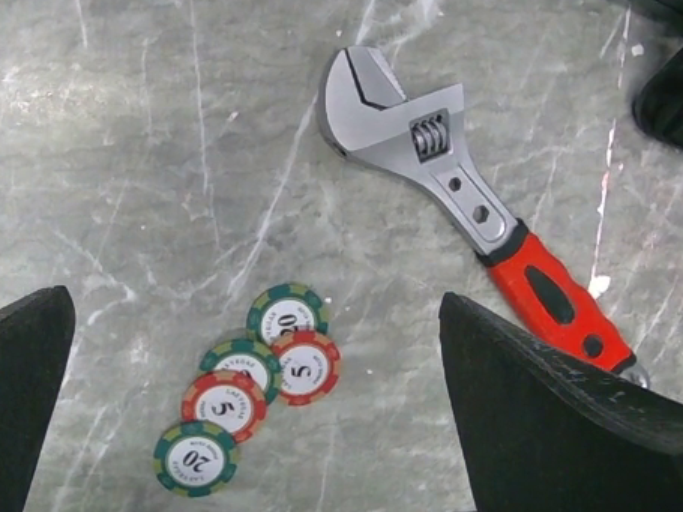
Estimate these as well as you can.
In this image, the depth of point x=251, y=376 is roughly twelve inches.
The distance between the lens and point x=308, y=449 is thirteen inches.
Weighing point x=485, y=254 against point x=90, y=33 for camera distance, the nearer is point x=90, y=33.
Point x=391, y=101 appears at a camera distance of twelve inches.
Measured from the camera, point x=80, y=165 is eleven inches away.
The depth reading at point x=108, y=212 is eleven inches.
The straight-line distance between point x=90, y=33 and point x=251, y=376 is seven inches.
